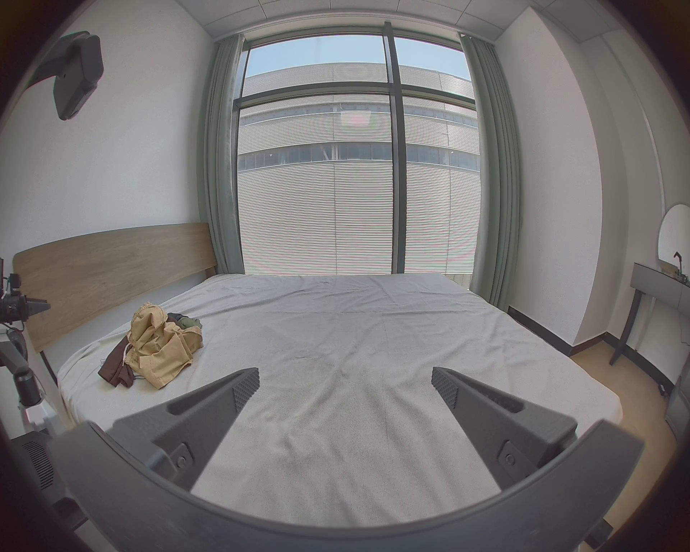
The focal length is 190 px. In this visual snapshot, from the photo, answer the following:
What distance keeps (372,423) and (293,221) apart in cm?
151.2

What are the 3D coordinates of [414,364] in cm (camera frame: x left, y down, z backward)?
(-19.7, 25.1, -47.9)

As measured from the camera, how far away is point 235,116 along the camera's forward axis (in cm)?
127.6

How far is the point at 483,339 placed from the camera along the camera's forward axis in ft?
1.783

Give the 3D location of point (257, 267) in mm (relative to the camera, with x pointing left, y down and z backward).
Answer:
(801, -73, -1615)

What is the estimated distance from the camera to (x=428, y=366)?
0.463 meters

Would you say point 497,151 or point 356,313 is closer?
point 356,313

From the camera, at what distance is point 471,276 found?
58.40 inches

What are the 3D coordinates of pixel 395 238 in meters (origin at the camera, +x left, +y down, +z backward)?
(-0.422, -0.305, -1.489)

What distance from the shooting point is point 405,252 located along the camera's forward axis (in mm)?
1472

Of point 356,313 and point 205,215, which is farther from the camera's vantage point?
point 205,215

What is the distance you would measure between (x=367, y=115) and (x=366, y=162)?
460 mm

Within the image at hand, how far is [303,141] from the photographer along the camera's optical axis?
1.369 m

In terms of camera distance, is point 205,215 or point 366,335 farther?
point 205,215

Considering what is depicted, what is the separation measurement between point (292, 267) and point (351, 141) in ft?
3.960

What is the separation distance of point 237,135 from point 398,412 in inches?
86.45

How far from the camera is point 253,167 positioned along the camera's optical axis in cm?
142.5

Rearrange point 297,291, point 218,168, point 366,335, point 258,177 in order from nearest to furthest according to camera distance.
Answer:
point 366,335 < point 297,291 < point 218,168 < point 258,177

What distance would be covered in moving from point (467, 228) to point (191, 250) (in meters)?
2.271

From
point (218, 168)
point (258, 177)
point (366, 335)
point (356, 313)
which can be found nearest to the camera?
point (366, 335)

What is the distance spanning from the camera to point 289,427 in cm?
31.1

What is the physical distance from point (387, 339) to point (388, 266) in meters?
1.083

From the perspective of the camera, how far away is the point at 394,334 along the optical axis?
0.646m
